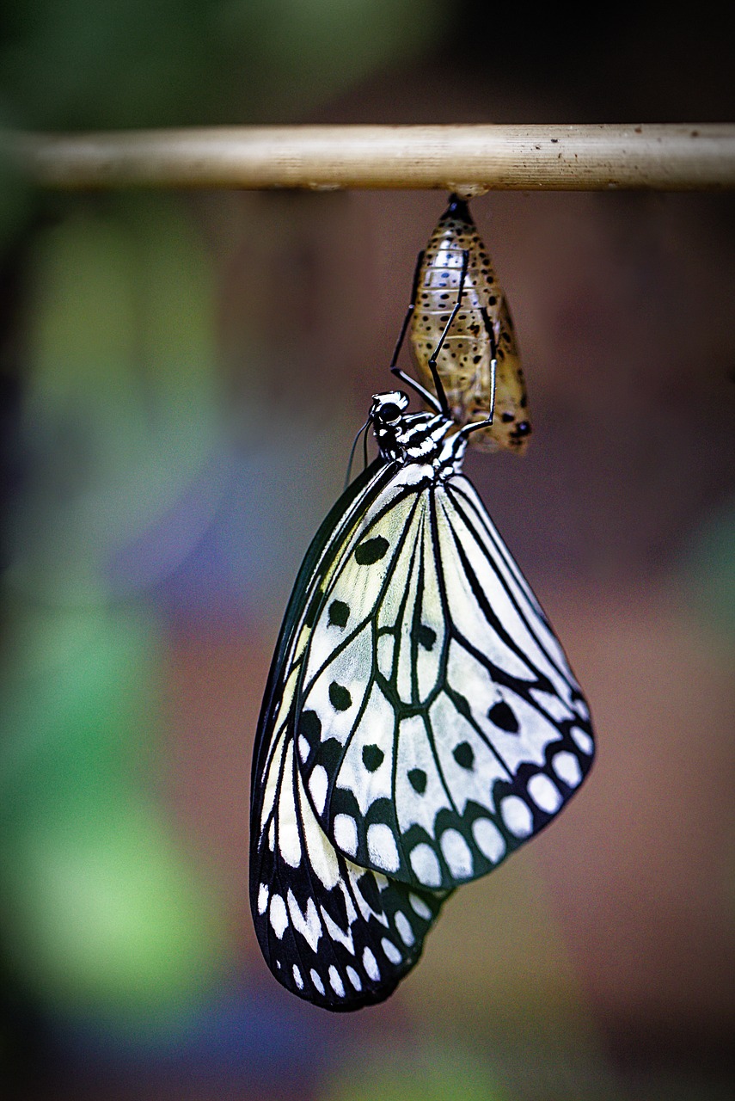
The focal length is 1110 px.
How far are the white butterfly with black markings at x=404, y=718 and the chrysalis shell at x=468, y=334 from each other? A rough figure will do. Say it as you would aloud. Two inches
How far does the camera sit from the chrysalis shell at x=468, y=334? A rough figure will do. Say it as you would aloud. Five inches
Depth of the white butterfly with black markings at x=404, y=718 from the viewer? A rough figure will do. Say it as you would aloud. Five inches
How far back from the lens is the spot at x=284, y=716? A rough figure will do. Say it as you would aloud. Five inches
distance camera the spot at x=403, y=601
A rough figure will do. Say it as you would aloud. Five inches
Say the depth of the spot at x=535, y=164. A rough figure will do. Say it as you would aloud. Five inches
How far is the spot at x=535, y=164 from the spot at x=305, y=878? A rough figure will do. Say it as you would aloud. Three inches
